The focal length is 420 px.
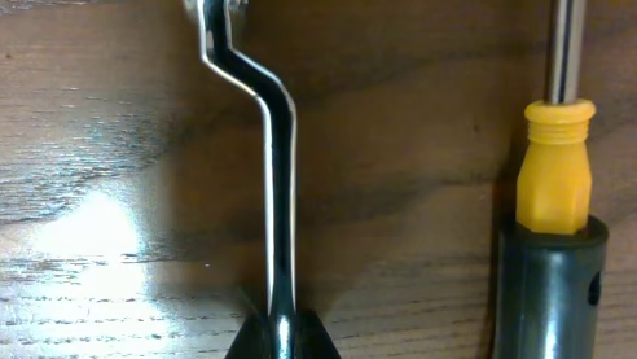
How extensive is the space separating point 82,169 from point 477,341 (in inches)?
3.94

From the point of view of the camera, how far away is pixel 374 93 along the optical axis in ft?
0.271

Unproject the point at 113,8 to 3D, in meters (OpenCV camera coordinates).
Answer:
(-0.036, -0.030, 0.070)

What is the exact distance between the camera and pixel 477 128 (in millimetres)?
89

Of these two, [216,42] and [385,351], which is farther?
[385,351]

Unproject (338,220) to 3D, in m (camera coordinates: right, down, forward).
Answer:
(0.004, 0.009, 0.090)

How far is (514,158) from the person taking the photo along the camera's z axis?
92 mm

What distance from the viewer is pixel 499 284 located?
0.095m

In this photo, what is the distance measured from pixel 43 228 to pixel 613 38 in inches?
4.69

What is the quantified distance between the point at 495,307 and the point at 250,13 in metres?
0.087

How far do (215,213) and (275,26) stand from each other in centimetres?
3.8

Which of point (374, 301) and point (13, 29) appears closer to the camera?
point (13, 29)

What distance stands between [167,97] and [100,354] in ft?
0.205

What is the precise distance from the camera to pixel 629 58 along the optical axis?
0.089 metres

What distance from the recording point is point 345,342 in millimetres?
102

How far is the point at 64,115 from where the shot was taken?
2.93 inches

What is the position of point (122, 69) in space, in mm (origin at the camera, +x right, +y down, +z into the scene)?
(-36, -20, 74)

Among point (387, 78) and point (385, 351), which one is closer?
point (387, 78)

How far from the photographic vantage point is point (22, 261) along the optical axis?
0.269 feet

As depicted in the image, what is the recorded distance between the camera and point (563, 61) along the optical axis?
8.5 centimetres
